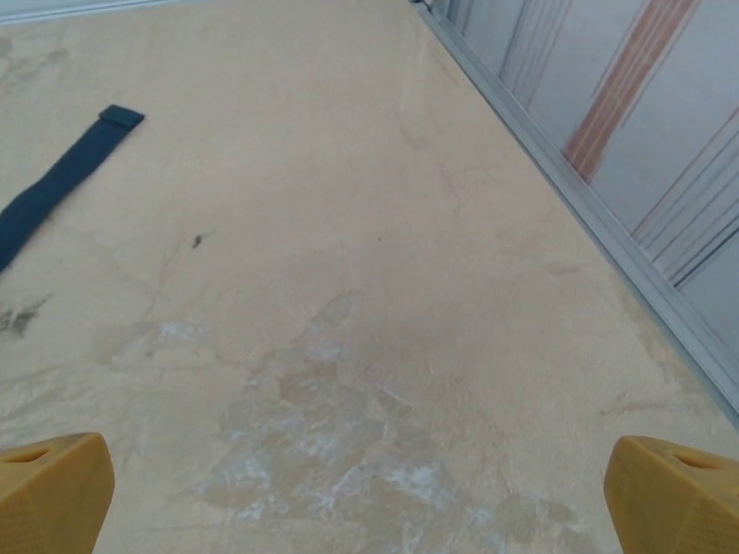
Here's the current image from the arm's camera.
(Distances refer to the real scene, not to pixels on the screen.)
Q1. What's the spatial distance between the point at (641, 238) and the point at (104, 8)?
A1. 449 mm

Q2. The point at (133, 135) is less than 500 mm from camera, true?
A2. yes

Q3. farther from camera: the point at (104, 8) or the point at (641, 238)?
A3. the point at (104, 8)

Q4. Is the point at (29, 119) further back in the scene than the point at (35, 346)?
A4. yes

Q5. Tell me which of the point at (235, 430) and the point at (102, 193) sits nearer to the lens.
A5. the point at (235, 430)

